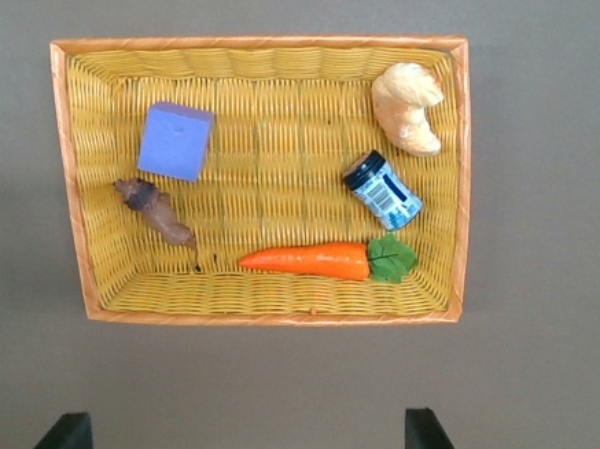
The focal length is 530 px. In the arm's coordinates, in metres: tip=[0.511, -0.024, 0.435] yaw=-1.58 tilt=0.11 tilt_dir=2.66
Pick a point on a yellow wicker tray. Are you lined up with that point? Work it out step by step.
Yellow wicker tray: at (287, 98)
Spot straight below the gripper: (292, 194)
Gap right in the image ≈ -0.003 m
Gap up in the image ≈ 0.103 m
Image right, in the arm's axes = (cos(yaw), sin(yaw)) = (cos(-1.58), sin(-1.58)) = (-0.009, -1.000)
Image up, in the arm's axes = (-sin(yaw), cos(yaw)) = (1.000, -0.009)
Move = gap right * image right + gap up * image up = -0.003 * (-0.009, -1.000) + 0.103 * (1.000, -0.009) = (0.103, 0.002) m
Target = tip + move = (0.511, -0.024) + (0.103, 0.002) = (0.614, -0.022) m
Length of the move = sqrt(0.103^2 + 0.002^2) = 0.103 m
Lined up (within 0.02 m)? 0.103 >= 0.02, so no
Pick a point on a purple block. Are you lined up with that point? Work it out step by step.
Purple block: at (177, 129)
Spot straight below the gripper: (292, 194)
Gap right in the image ≈ -0.107 m
Gap up in the image ≈ 0.074 m
Image right, in the arm's axes = (cos(yaw), sin(yaw)) = (cos(-1.58), sin(-1.58)) = (-0.009, -1.000)
Image up, in the arm's axes = (-sin(yaw), cos(yaw)) = (1.000, -0.009)
Move = gap right * image right + gap up * image up = -0.107 * (-0.009, -1.000) + 0.074 * (1.000, -0.009) = (0.075, 0.106) m
Target = tip + move = (0.511, -0.024) + (0.075, 0.106) = (0.586, 0.082) m
Length of the move = sqrt(0.075^2 + 0.106^2) = 0.130 m
Lined up (within 0.02 m)? 0.130 >= 0.02, so no
